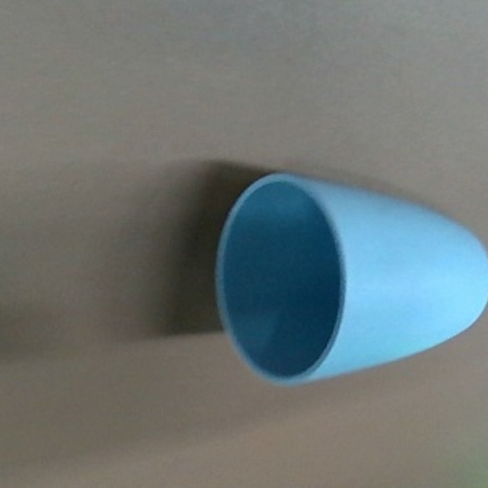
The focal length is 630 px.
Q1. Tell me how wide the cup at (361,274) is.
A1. Roughly 7 cm.

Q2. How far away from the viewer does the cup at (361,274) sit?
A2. The camera is 21 cm from the cup at (361,274).

